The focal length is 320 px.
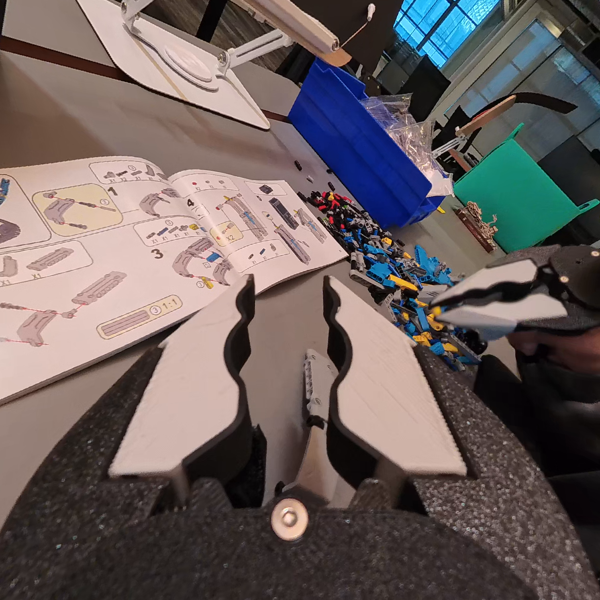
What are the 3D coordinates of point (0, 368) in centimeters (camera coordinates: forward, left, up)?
(13.4, 12.7, -3.0)

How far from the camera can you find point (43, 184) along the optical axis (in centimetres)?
19.1

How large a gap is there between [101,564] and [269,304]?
0.23m

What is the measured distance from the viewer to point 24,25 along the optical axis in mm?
283

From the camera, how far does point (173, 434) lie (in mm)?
67

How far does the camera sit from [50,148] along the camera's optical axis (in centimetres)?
22.2

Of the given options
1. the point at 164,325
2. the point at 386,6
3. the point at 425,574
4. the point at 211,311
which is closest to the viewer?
the point at 425,574

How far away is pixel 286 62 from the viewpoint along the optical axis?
1354 mm

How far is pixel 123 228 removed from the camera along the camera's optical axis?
0.658ft

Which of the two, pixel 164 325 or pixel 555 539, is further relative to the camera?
pixel 164 325

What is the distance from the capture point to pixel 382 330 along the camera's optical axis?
0.10 m

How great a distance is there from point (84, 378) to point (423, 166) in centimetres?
56.3

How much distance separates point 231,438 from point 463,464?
0.05 metres

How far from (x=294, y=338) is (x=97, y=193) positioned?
16.9cm

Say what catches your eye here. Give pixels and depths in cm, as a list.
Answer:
- open instruction booklet [83,258]: 18.1 cm
- blue bin [359,158]: 53.1 cm
- white stand [187,64]: 41.9 cm

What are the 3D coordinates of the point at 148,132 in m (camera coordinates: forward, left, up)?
(0.305, 0.141, 0.155)

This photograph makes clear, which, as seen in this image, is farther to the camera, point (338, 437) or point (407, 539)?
point (338, 437)

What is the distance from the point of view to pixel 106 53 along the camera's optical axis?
337mm
